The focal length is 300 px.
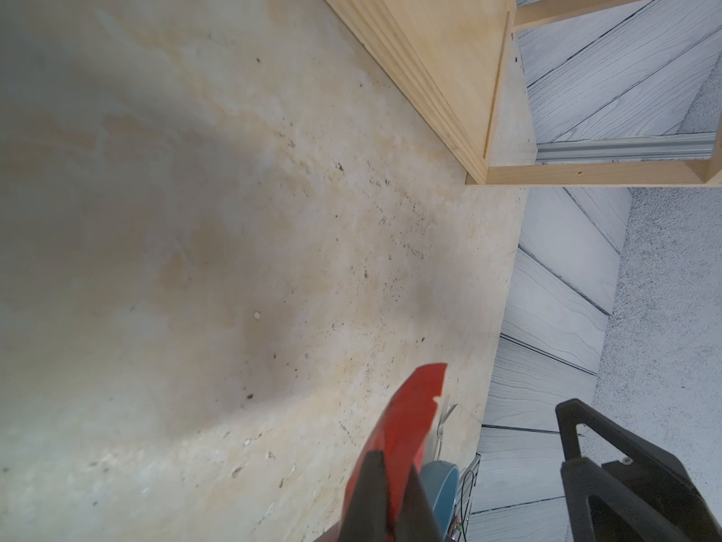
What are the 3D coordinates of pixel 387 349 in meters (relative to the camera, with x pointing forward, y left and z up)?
(0.267, -0.025, -0.067)

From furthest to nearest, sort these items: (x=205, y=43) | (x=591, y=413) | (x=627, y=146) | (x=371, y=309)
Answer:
(x=627, y=146) → (x=371, y=309) → (x=591, y=413) → (x=205, y=43)

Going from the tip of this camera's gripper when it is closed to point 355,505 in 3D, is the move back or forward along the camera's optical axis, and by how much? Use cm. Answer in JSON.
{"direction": "back", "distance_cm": 2.5}

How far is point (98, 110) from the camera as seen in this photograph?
0.325ft

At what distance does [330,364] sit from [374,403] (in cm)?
8.2

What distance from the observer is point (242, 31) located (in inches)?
5.11

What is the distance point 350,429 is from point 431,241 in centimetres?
18.1

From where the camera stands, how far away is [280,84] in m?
0.15

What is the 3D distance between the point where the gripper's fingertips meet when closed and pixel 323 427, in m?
0.13

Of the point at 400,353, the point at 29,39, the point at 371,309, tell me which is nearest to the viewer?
the point at 29,39

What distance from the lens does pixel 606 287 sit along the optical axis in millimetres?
625

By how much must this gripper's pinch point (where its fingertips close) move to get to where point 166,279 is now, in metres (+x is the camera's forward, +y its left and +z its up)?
(0.027, 0.079, 0.052)

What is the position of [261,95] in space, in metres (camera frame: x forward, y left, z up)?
(0.140, 0.043, 0.072)

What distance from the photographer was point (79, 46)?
0.10 metres

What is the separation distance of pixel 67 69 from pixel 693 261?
0.87m

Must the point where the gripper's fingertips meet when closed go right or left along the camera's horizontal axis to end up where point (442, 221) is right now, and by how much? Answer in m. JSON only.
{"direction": "right", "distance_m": 0.083}

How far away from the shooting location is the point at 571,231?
66.9cm

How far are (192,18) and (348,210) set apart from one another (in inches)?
4.23

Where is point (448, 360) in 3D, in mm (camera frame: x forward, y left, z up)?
(412, -123, -118)

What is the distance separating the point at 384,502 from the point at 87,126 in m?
0.13

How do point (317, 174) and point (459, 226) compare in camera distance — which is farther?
point (459, 226)

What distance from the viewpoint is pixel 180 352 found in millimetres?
126

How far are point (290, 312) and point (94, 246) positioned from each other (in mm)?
87

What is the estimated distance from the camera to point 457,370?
45.4 centimetres

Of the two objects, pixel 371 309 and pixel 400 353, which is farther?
pixel 400 353

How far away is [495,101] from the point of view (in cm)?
32.8
